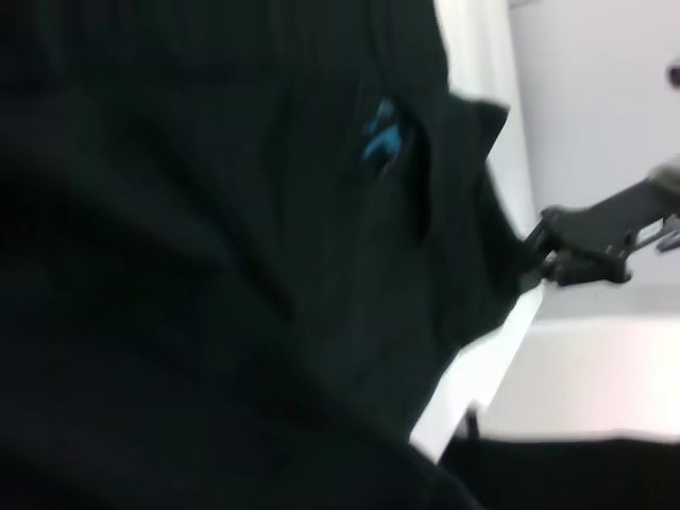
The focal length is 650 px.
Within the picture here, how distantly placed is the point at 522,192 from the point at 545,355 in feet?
1.109

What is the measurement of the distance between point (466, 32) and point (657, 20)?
0.294m

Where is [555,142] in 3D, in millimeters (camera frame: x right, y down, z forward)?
(297, -156, 871)

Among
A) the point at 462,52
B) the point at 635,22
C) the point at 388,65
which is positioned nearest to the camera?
the point at 388,65

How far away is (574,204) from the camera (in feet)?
2.894

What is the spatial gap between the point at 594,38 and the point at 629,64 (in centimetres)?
5.4

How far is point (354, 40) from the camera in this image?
0.380 metres

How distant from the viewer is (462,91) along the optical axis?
615 mm

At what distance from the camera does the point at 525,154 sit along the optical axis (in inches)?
35.26

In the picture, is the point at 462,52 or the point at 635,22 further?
the point at 635,22

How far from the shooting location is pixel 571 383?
105.1cm

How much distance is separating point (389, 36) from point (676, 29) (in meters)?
0.536

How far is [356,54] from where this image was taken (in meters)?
0.381

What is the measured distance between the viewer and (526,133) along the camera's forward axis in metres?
0.880

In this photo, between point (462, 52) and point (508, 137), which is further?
point (508, 137)

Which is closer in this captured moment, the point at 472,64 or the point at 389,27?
the point at 389,27

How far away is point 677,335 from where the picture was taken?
977mm

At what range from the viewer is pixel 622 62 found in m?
0.819

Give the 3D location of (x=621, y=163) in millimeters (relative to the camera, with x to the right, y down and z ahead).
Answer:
(374, -125, 849)

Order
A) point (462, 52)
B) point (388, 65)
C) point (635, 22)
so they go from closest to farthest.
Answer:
point (388, 65) → point (462, 52) → point (635, 22)

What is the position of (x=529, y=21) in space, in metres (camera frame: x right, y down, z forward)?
(0.255, -0.308, 0.848)

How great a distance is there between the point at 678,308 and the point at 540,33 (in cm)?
45.4

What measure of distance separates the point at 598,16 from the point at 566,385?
56.2 cm
